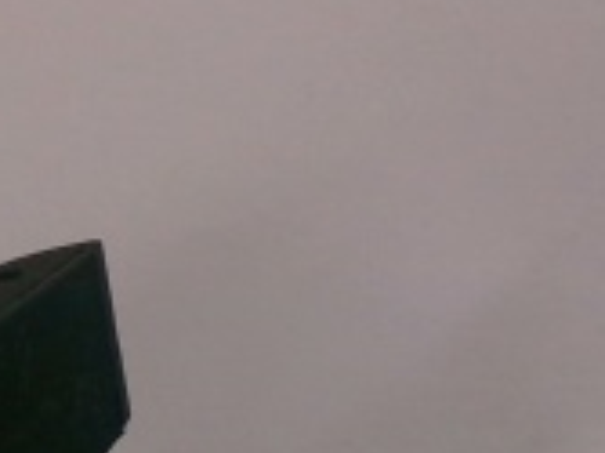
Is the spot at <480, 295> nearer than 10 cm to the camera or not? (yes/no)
no
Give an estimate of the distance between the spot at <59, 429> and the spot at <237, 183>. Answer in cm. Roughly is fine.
That's roughly 18 cm.
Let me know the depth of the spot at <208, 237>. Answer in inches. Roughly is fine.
Maybe 10 in.
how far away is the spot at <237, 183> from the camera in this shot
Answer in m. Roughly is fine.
Depth: 0.26 m.
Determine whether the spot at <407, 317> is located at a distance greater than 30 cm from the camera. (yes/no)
no
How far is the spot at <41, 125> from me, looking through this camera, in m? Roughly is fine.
It's 0.28 m away.
